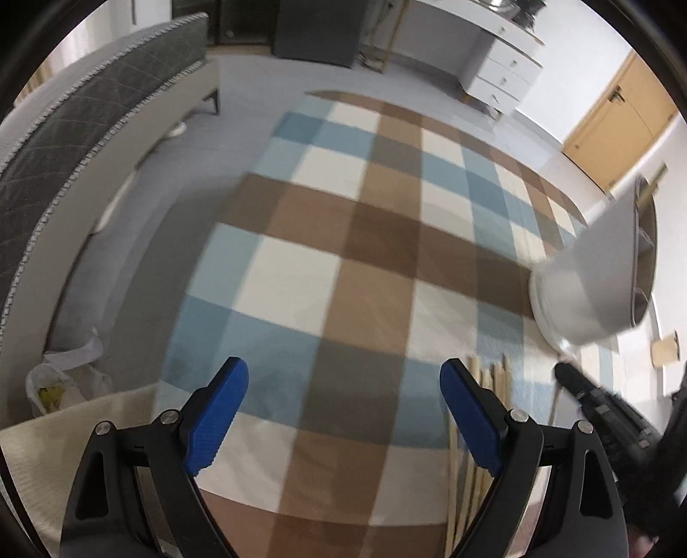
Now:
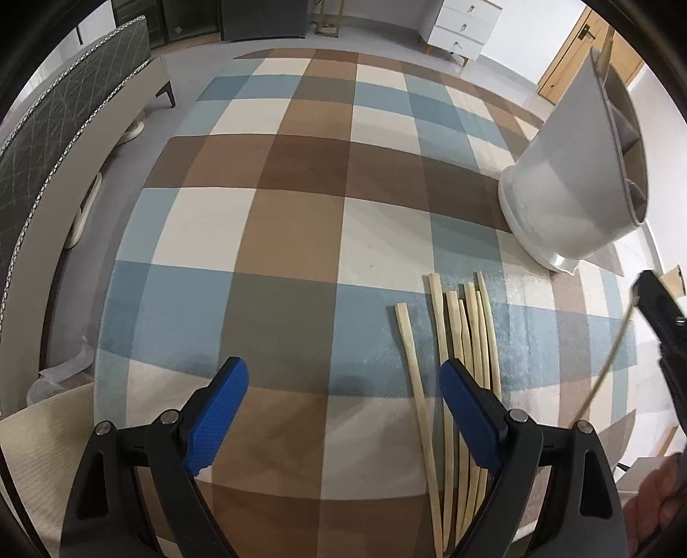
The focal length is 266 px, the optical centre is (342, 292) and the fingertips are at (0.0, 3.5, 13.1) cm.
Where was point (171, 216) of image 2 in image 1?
[255, 265]
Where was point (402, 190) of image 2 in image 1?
[459, 277]
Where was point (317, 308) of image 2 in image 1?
[388, 377]
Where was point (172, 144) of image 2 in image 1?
[251, 181]
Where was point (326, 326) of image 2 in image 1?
[393, 392]
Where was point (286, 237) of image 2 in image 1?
[366, 311]
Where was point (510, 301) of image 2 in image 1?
[525, 378]
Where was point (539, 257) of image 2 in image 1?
[551, 341]
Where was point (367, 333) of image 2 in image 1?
[423, 400]
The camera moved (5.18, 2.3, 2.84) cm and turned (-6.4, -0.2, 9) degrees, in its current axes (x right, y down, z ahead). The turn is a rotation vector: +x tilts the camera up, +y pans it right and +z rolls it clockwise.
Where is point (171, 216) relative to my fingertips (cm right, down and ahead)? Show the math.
In image 1: (255, 265)
Lens distortion: too large to triangulate
Depth by eye ≈ 15.0 cm
Right of the camera ≈ -11.8 cm
Down from the camera ≈ -5.2 cm
From the fingertips = (right, down, depth) − fingertips = (-11.8, -5.2, 15.0) − (0.0, 3.5, 13.1) = (-11.8, -8.7, 1.9) cm
Between the fingers? no
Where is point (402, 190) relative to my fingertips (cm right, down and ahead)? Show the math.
In image 1: (459, 277)
Lens distortion: too large to triangulate
Depth by eye ≈ 18.0 cm
Right of the camera ≈ 4.4 cm
Down from the camera ≈ -7.5 cm
From the fingertips = (right, down, depth) − fingertips = (4.4, -7.5, 18.0) − (0.0, 3.5, 13.1) = (4.4, -11.0, 4.9) cm
Between the fingers? no
